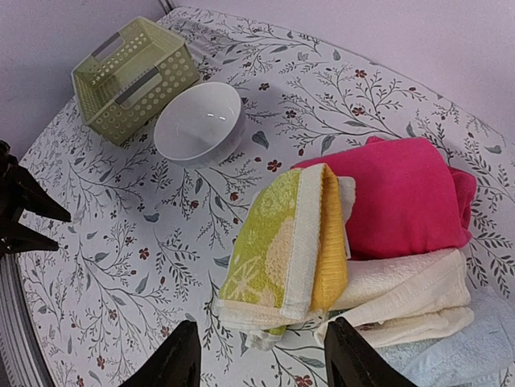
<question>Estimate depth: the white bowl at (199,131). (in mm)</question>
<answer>That's 360 mm.</answer>
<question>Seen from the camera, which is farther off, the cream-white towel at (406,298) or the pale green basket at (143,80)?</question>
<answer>The more distant is the pale green basket.</answer>
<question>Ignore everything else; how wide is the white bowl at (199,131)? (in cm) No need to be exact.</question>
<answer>About 11 cm across.</answer>
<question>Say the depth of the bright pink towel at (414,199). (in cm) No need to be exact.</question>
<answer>Close to 21 cm.</answer>
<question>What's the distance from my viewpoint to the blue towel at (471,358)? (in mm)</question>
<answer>The camera is 135 mm from the blue towel at (471,358).</answer>
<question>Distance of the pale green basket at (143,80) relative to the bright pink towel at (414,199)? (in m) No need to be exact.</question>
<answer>About 0.39 m, straight-line.</answer>
